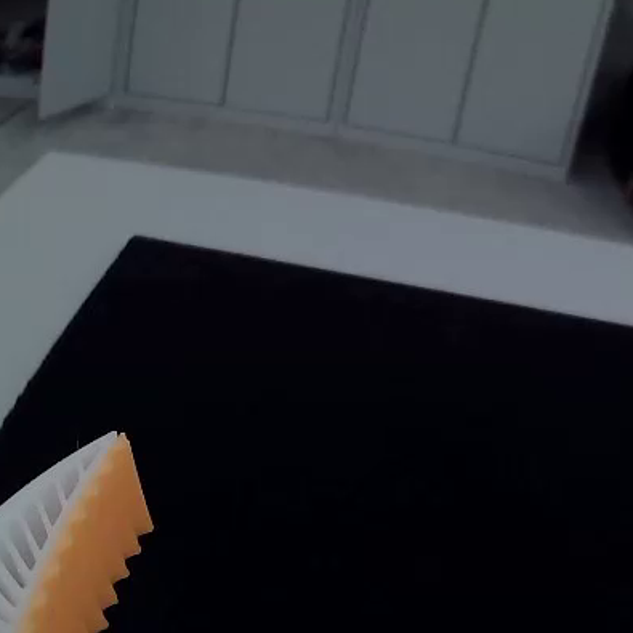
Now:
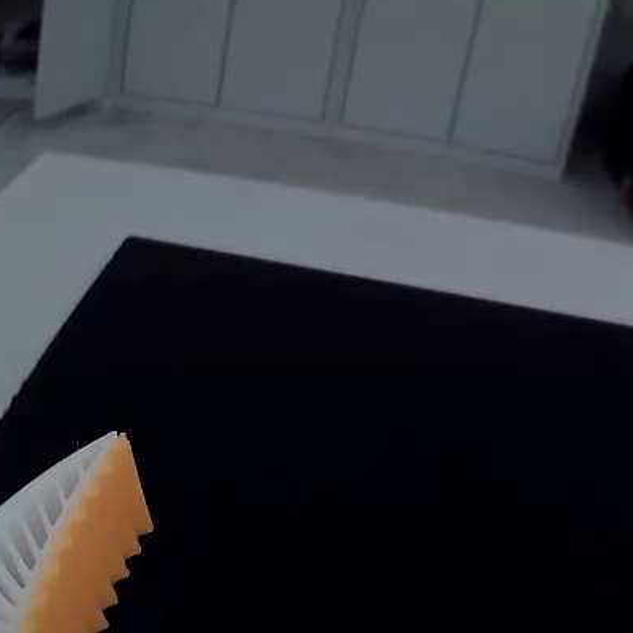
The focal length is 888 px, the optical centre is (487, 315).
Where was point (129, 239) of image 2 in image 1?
[134, 239]
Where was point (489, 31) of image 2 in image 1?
[494, 31]
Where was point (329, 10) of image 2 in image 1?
[333, 10]
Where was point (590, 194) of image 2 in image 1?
[594, 195]
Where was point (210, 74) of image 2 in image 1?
[215, 74]
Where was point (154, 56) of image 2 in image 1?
[159, 56]
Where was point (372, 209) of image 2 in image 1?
[376, 209]
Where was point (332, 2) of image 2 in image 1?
[336, 2]
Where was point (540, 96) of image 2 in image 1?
[545, 97]
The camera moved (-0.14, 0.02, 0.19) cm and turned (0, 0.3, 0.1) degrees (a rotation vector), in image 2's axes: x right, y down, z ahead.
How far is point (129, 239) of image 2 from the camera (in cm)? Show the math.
Match in image 1: (134, 239)
Lens distortion: too large to triangulate
Estimated depth ≈ 86.6 cm
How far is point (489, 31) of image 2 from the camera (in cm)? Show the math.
Match in image 1: (494, 31)
Lens distortion: too large to triangulate
Estimated depth ≈ 336.6 cm
